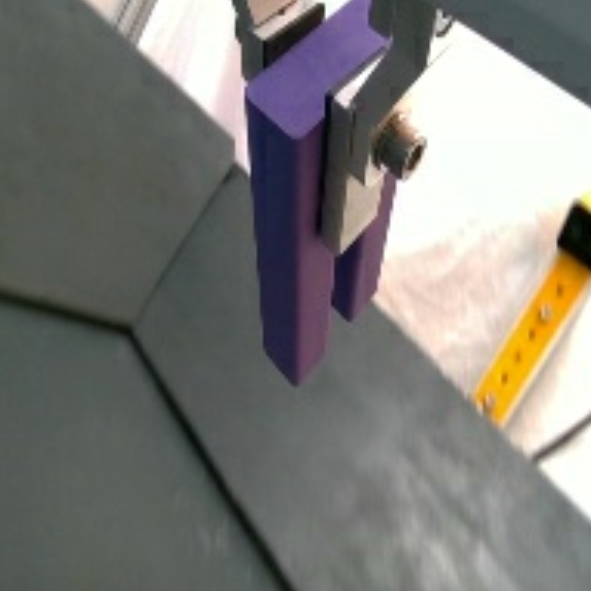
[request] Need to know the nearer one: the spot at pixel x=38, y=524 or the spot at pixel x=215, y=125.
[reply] the spot at pixel x=38, y=524
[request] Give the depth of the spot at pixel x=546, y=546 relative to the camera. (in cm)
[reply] 34.8 cm
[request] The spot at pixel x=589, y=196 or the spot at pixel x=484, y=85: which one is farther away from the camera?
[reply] the spot at pixel x=484, y=85
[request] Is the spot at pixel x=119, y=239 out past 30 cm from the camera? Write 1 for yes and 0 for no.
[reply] 1
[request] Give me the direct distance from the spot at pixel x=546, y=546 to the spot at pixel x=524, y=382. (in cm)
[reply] 13.3 cm
